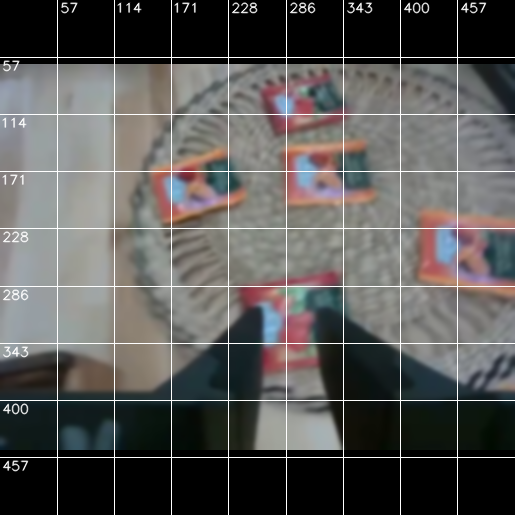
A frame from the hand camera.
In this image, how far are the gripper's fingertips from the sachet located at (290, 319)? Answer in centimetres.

14.4 cm

